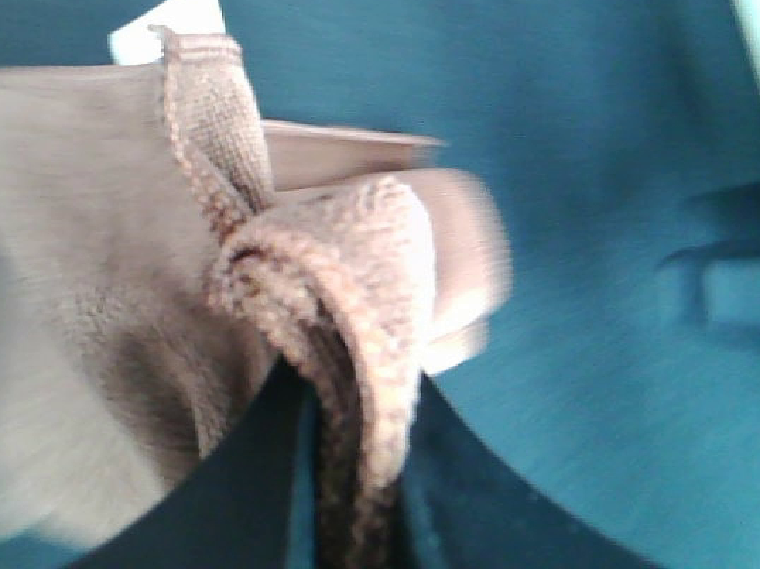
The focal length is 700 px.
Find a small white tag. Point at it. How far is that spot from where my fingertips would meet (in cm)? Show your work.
Where the fingertips would meet: at (341, 382), depth ≈ 12.1 cm
Small white tag: at (192, 12), depth ≈ 26.4 cm
Ahead = object depth - fingertip depth = 26.4 - 12.1 = 14.3 cm
Right of the fingertips ≈ -5.6 cm
Down from the fingertips ≈ -10.3 cm
Total distance = √(ahead² + right² + down²) = √(14.3² + (-5.6)² + (-10.3)²) = 18.5 cm
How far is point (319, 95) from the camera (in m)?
0.284
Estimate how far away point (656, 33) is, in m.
0.396
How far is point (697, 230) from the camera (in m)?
0.384
